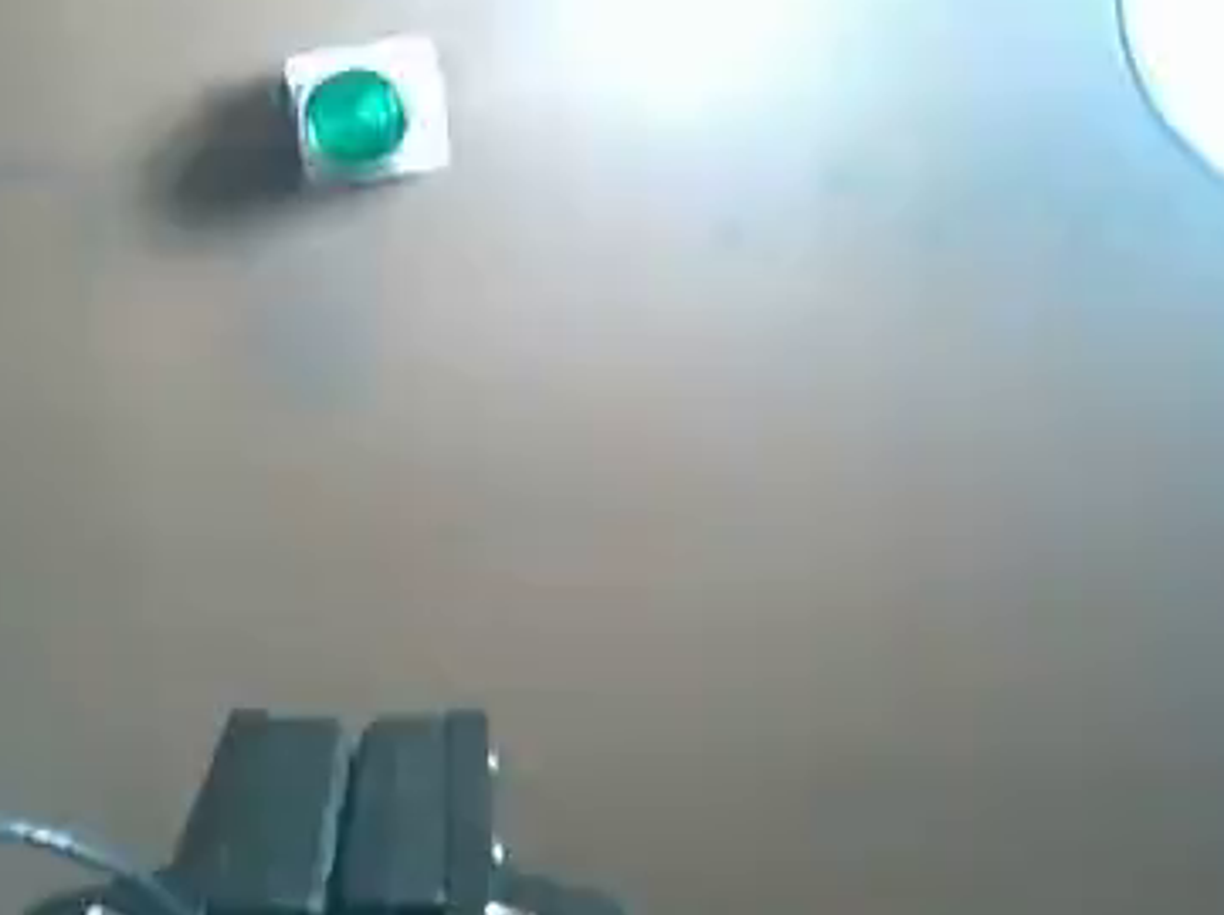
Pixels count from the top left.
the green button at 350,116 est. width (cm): 2
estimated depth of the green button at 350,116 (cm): 29
